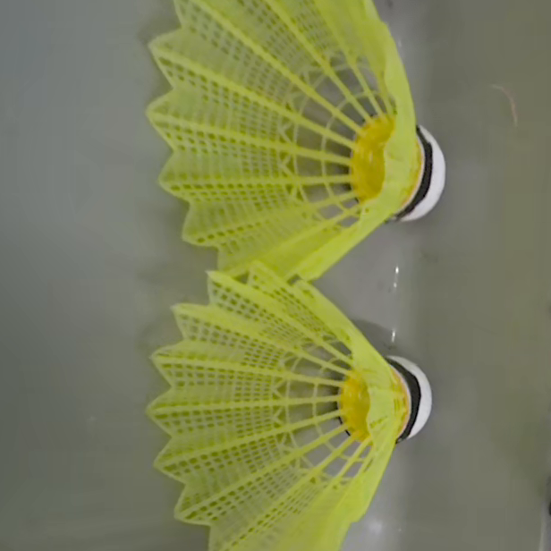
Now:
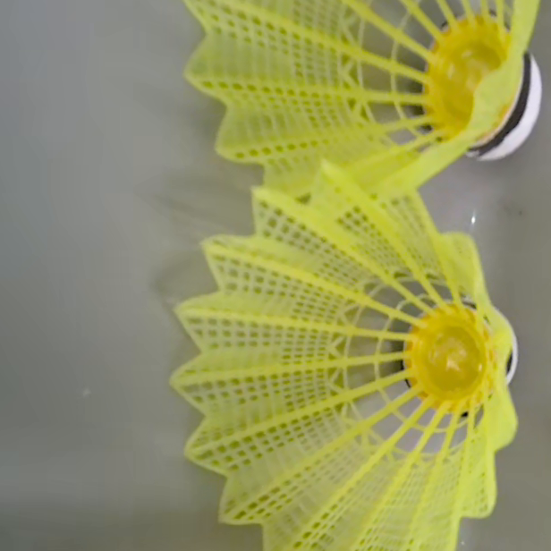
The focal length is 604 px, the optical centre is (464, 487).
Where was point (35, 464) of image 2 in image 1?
[55, 477]
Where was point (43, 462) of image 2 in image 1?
[61, 475]
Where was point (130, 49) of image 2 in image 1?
[114, 174]
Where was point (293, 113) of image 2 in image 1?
[240, 203]
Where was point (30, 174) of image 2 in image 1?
[47, 272]
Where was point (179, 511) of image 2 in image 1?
[162, 508]
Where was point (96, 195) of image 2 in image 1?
[93, 281]
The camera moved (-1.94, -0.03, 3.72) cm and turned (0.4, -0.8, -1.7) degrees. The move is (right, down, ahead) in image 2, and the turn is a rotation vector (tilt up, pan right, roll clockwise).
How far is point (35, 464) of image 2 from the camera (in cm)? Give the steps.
Match in image 1: (55, 477)
Lens distortion: small
Without the rotation = (55, 477) rotated by (-0.4, 0.8, 1.7) degrees = (68, 469)
Shift in x = 68 - 35 = 33 px
Pixels from centre = 68 - 464 = -396 px
Depth = (focal length * move right - pixels from centre * move ahead) / shift = (604 * (-1.94) - (-396) * 3.72) / 33 = (-1171.76 - (-1473.12)) / 33 = 301.36 / 33 = 9.1 cm
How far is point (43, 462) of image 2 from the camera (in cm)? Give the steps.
Match in image 1: (61, 475)
Lens distortion: small
Without the rotation = (61, 475) rotated by (-0.4, 0.8, 1.7) degrees = (74, 468)
Shift in x = 74 - 43 = 31 px
Pixels from centre = 74 - 464 = -390 px
Depth = (focal length * move right - pixels from centre * move ahead) / shift = (604 * (-1.94) - (-390) * 3.72) / 31 = (-1171.76 - (-1450.8)) / 31 = 279.04 / 31 = 9.0 cm
